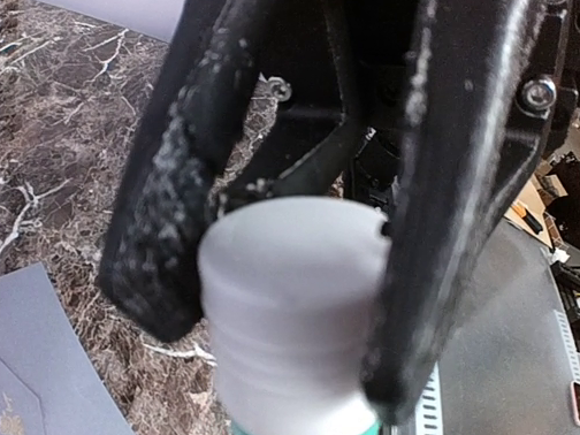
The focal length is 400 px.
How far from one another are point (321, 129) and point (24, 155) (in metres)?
0.389

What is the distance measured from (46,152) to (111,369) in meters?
0.243

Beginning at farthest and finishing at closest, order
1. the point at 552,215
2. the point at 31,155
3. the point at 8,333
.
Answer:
1. the point at 552,215
2. the point at 31,155
3. the point at 8,333

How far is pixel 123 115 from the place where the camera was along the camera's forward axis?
0.451m

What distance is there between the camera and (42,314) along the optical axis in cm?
26.5

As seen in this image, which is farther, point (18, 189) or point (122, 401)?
point (18, 189)

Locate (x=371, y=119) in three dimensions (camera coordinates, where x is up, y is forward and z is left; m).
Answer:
(0.025, 0.098, -0.021)

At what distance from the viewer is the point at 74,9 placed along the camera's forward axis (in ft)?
2.052

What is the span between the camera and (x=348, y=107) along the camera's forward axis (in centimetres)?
9.0

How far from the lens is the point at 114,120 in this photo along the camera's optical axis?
1.437ft

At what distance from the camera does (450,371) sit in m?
0.407

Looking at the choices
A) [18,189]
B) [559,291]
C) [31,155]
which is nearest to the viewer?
[18,189]

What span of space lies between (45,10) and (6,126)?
32.2 cm

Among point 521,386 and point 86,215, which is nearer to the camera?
point 86,215

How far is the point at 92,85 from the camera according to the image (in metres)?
0.461

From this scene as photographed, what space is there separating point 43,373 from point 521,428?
52.4 cm

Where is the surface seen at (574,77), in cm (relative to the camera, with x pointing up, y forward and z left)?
(3.6, 7.7, -7.1)

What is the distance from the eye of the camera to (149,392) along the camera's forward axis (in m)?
0.270

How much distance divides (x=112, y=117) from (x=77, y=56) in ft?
0.495

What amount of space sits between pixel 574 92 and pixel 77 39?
2.104 feet

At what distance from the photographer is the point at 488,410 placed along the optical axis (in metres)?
0.391

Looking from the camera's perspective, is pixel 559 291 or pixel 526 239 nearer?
pixel 559 291

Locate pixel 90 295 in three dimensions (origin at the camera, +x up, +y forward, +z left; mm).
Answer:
(-64, 298, 167)
